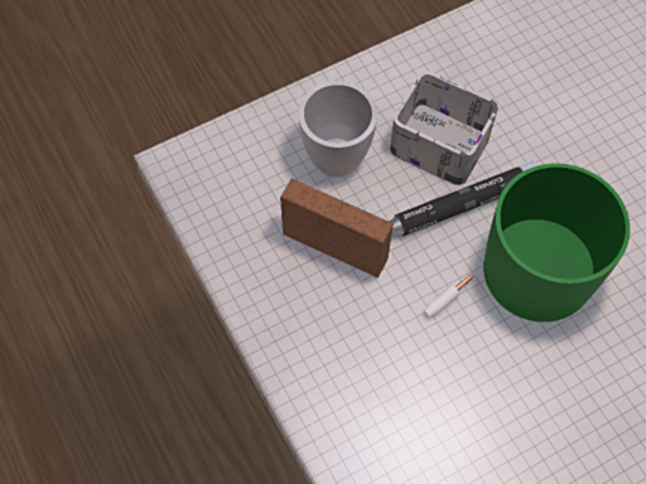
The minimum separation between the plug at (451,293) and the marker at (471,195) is 0.049 m.
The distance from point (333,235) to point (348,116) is 0.113 m.
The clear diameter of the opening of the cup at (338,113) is 0.052 m.
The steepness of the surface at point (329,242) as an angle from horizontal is 90 deg.
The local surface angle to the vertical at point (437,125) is 90 deg.
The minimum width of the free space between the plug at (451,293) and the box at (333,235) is 0.044 m.
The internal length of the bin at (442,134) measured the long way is 0.064 m.
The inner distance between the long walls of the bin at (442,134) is 0.052 m.
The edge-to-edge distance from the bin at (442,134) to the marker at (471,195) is 0.008 m.
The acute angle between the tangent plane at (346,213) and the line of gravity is 90 deg.
